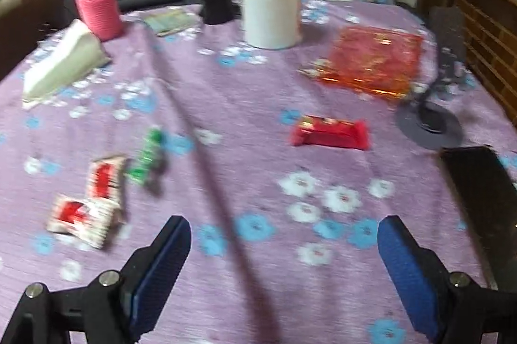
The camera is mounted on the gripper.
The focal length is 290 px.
1. Which has the lower depth value, the wooden sideboard or the red foil packet at [311, 129]? Answer in a sentence.
Of the red foil packet at [311, 129] and the wooden sideboard, the one nearer the lens is the red foil packet.
2. For my lab report, what is the width of the red foil packet at [311, 129], in centimetres? Answer in a sentence.
In reality, the red foil packet at [311, 129] is 2.6 centimetres wide.
3. Could you tell me how long the red foil packet at [311, 129] is in the real world, in centimetres? Answer in a sentence.
Physically, the red foil packet at [311, 129] is about 7.0 centimetres in length.
